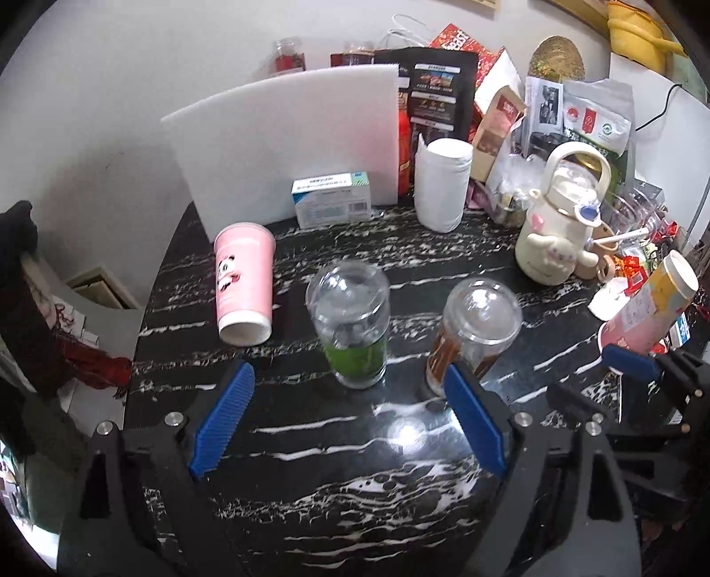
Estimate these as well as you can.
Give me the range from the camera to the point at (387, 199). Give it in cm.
Its depth is about 47.4 cm.
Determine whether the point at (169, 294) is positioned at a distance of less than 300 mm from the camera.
no
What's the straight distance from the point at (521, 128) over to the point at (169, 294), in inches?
Somewhere around 29.2 in.
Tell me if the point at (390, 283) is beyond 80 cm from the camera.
no
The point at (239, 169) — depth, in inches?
It's roughly 15.2 in from the lens.
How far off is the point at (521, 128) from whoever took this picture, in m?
Looks like 0.412 m.
